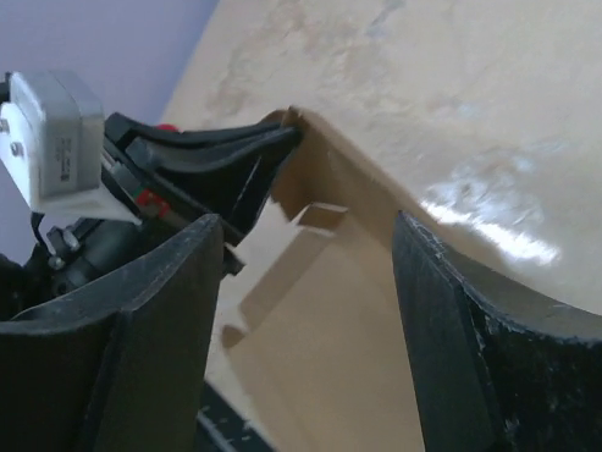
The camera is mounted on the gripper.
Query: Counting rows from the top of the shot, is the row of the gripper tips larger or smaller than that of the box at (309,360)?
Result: Smaller
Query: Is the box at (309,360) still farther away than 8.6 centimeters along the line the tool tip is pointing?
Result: No
